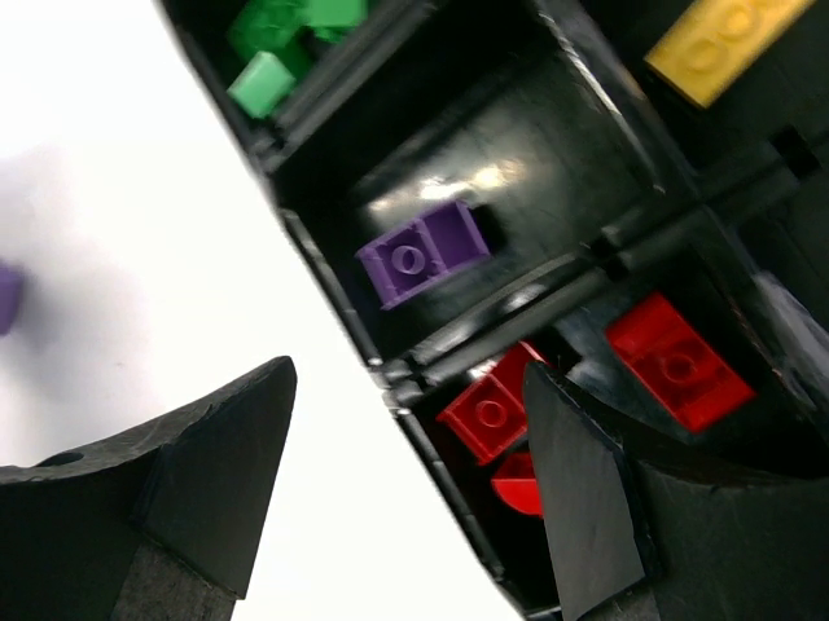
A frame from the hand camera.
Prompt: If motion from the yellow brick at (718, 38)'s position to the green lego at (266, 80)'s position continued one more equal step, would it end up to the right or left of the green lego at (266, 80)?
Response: Left.

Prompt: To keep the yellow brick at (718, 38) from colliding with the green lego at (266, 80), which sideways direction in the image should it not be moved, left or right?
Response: Left.

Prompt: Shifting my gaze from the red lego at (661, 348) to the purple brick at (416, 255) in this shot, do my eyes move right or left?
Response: Left.

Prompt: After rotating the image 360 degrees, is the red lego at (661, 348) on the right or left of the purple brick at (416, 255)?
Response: Right.

